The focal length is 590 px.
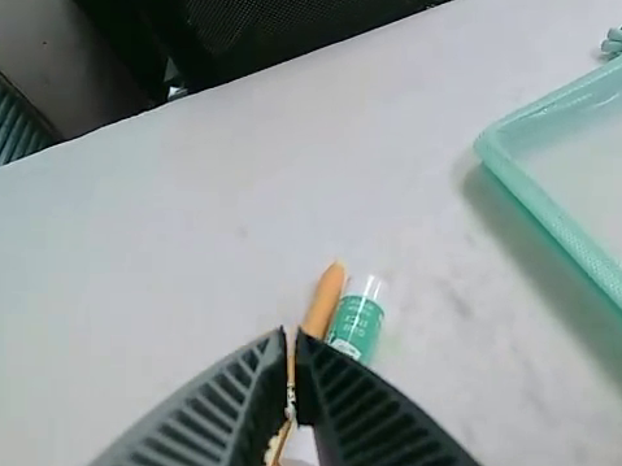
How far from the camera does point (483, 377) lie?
0.665 feet

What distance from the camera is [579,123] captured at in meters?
0.260

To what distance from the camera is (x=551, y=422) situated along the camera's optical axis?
188 mm

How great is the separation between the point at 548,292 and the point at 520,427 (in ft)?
0.169

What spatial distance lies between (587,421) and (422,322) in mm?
62

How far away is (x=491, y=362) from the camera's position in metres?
0.205

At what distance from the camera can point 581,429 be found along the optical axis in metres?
0.185

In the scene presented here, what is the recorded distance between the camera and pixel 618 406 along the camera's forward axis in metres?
0.186

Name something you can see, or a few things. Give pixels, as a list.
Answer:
- orange pen (325, 296)
- small green tube (356, 326)

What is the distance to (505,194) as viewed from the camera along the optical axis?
251 mm

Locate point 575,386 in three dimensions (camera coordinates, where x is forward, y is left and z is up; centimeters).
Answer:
(19.3, -8.6, -4.9)

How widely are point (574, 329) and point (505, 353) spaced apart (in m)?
0.025

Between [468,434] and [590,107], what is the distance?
158 millimetres

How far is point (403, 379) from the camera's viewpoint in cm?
21.0

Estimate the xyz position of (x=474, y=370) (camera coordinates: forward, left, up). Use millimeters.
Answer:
(205, -56, -47)
